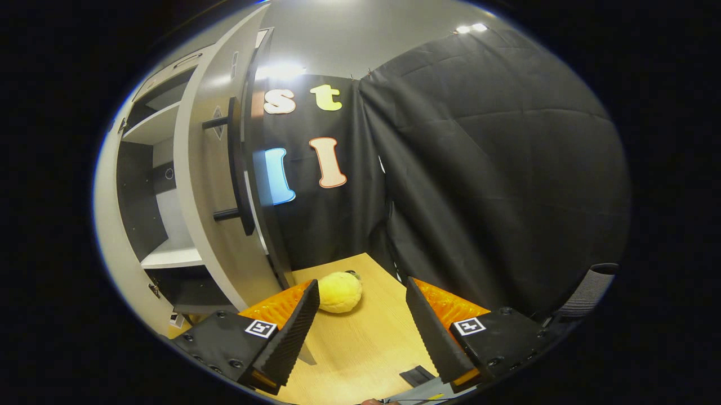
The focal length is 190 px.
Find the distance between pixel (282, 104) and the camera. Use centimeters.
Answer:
75.0
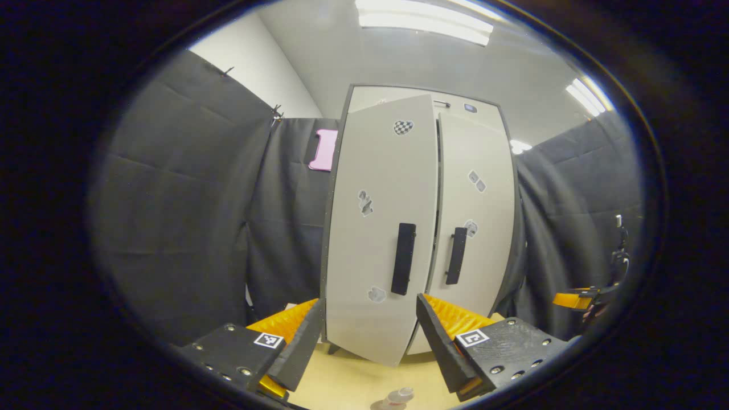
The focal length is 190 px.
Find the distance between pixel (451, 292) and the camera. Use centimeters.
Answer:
31.4
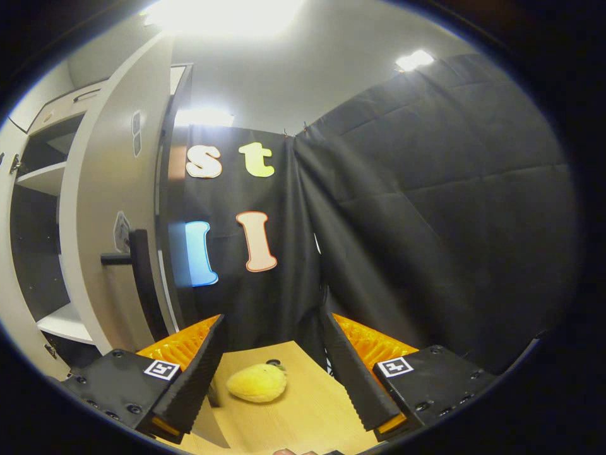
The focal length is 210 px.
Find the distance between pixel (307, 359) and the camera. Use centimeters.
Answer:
62.8
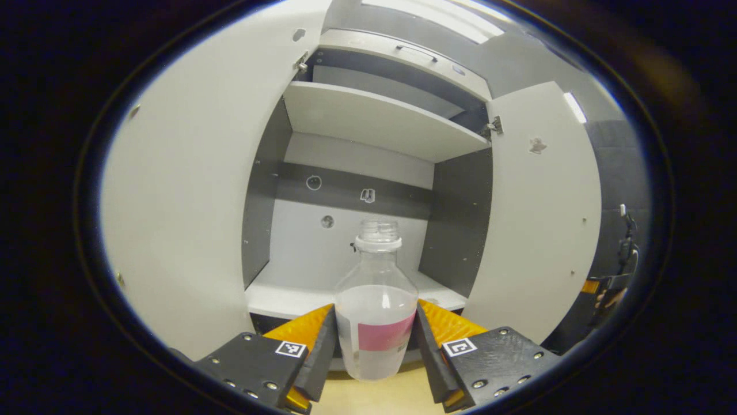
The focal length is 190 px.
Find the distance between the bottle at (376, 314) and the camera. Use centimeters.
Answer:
9.4
